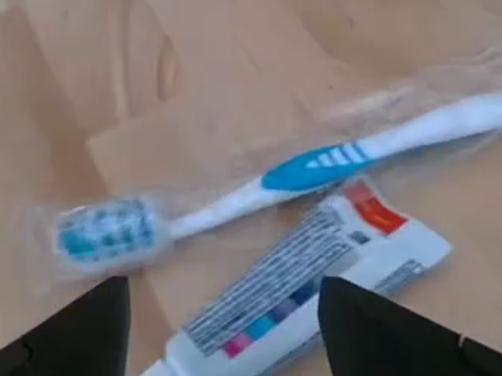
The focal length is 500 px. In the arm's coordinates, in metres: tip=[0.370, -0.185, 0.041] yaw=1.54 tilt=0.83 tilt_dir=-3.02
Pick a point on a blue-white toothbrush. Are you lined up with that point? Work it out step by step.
Blue-white toothbrush: pixel (302, 175)
Going straight down, the gripper lands at: (237, 330)
Gap right in the picture: about 0.023 m
Gap up in the picture: about 0.049 m
Picture right, in the arm's axes = (cos(yaw), sin(yaw)) = (cos(1.54), sin(1.54)) = (0.031, 1.000)
Picture up, in the arm's axes = (-sin(yaw), cos(yaw)) = (-1.000, 0.031)
Move = gap right * picture right + gap up * picture up = 0.023 * (0.031, 1.000) + 0.049 * (-1.000, 0.031) = (-0.048, 0.025) m
Goal = tip + move = (0.370, -0.185) + (-0.048, 0.025) = (0.322, -0.160) m
Length of the move = sqrt((-0.048)^2 + 0.025^2) = 0.054 m
Lined up (within 0.02 m)? 0.054 >= 0.02, so no
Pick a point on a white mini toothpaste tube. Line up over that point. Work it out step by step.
White mini toothpaste tube: pixel (290, 309)
Going straight down, the gripper lands at: (237, 330)
Gap right in the picture: about 0.014 m
Gap up in the picture: about 0.005 m
Picture right, in the arm's axes = (cos(yaw), sin(yaw)) = (cos(1.54), sin(1.54)) = (0.031, 1.000)
Picture up, in the arm's axes = (-sin(yaw), cos(yaw)) = (-1.000, 0.031)
Move = gap right * picture right + gap up * picture up = 0.014 * (0.031, 1.000) + 0.005 * (-1.000, 0.031) = (-0.005, 0.014) m
Goal = tip + move = (0.370, -0.185) + (-0.005, 0.014) = (0.365, -0.171) m
Length of the move = sqrt((-0.005)^2 + 0.014^2) = 0.015 m
Lined up before the move (within 0.02 m)? 0.015 < 0.02, so yes
